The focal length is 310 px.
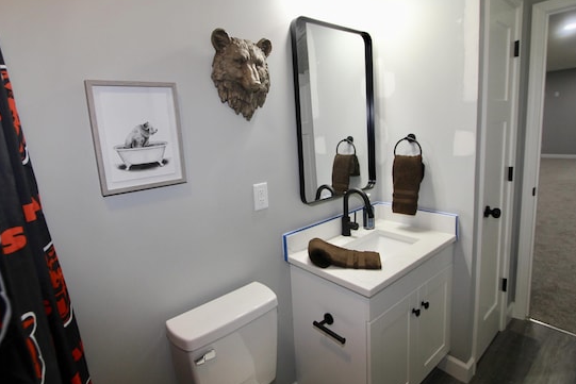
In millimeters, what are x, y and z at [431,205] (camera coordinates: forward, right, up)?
(1890, 837, -83)

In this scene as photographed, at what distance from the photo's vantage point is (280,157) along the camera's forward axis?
151cm

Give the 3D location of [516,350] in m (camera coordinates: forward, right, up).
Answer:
(2.13, 1.49, -1.04)

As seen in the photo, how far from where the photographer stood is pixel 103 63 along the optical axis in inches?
38.9

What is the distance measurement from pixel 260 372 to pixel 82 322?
0.71 meters

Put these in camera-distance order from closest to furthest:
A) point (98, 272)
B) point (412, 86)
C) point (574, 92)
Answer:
point (98, 272) → point (412, 86) → point (574, 92)

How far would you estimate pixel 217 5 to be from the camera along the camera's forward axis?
4.05 feet

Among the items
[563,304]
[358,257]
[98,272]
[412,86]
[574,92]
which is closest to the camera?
[98,272]

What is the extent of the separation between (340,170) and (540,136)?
151 cm

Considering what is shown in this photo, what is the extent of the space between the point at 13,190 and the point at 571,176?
9517 mm

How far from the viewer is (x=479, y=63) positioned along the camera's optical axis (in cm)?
161

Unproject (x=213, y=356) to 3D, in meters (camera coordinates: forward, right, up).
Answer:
(1.10, -0.27, -0.60)

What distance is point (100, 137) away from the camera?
0.99 metres

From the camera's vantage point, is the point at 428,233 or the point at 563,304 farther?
the point at 563,304

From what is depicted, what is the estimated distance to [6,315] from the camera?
523mm

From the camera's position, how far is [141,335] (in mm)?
1134

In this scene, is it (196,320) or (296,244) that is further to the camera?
(296,244)

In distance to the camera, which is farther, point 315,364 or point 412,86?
point 412,86

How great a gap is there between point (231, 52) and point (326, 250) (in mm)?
923

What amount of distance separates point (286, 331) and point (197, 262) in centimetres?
68

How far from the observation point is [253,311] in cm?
122

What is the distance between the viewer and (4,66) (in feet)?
2.47

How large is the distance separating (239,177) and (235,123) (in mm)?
228
